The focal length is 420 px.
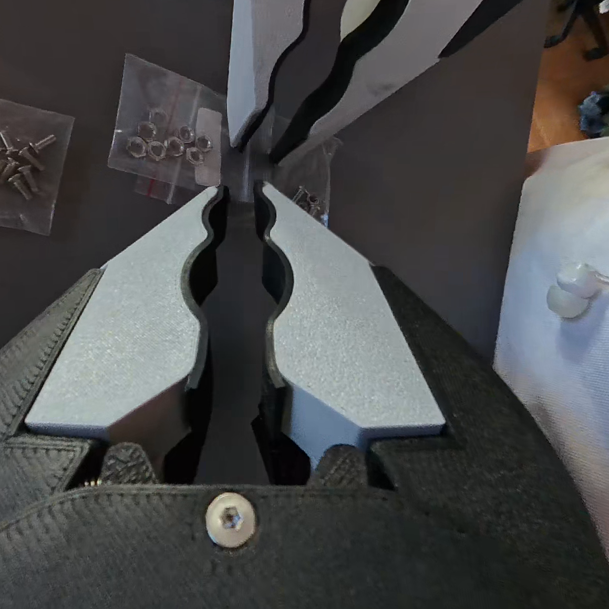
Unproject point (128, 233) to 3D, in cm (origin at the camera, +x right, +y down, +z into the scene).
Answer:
(-5.8, -2.4, 13.0)

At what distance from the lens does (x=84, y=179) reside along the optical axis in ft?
0.403

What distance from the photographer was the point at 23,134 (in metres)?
0.113

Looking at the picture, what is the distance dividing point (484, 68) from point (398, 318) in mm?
209

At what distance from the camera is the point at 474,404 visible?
75 millimetres

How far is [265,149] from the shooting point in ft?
0.514

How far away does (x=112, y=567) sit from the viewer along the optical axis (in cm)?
5.0

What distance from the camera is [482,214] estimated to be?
215 millimetres

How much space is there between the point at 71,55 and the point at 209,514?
143mm

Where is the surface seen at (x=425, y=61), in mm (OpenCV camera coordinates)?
(36, -74, 122)

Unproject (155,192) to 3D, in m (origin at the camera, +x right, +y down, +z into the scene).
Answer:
(-0.051, -0.039, 0.134)

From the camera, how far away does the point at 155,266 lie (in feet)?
0.303

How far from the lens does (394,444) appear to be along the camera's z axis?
0.228 ft

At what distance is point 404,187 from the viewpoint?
0.628ft
